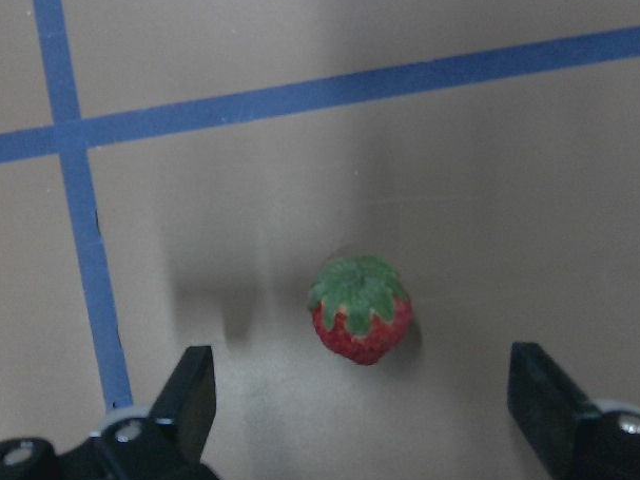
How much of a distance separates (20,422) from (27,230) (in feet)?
0.226

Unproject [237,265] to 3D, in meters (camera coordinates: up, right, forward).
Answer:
(-0.009, -0.028, 0.170)

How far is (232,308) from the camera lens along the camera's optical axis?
0.171 metres

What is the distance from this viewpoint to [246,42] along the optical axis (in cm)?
16.4

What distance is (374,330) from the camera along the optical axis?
0.136m

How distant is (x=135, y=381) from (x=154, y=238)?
5.1cm

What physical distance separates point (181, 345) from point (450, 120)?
4.72 inches

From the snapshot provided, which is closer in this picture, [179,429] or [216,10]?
[179,429]

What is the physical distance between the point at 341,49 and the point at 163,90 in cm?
6.1

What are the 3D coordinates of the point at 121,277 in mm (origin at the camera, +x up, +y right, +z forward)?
(-13, -69, 172)

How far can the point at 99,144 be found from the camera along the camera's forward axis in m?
0.168

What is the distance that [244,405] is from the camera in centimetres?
17.3

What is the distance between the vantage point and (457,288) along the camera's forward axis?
0.168m

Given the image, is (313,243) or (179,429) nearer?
(179,429)

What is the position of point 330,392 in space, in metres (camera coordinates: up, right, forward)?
(-0.053, 0.004, 0.172)

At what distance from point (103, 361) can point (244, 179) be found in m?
0.080

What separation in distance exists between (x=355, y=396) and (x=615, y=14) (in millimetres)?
154

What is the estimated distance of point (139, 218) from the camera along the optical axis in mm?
170

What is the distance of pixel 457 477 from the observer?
0.173m

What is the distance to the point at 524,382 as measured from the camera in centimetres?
13.2

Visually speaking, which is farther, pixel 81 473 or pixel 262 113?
pixel 262 113
